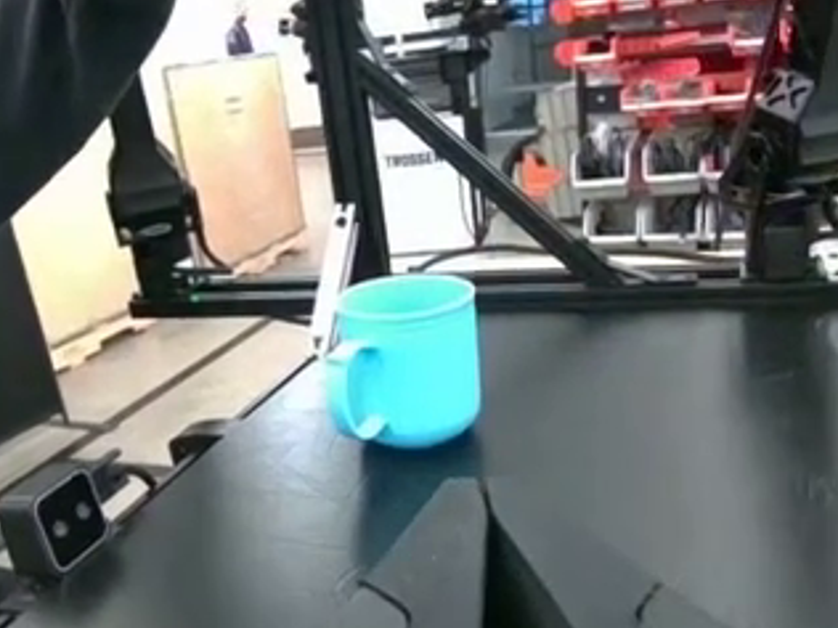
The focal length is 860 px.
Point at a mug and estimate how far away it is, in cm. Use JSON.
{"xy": [404, 388], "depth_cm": 51.0}
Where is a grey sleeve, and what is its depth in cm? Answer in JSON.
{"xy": [22, 59], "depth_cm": 48.3}
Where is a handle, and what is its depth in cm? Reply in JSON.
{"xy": [364, 425], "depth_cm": 51.7}
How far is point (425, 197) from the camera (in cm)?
380.0
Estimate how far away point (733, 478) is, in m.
0.455
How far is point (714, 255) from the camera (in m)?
0.776
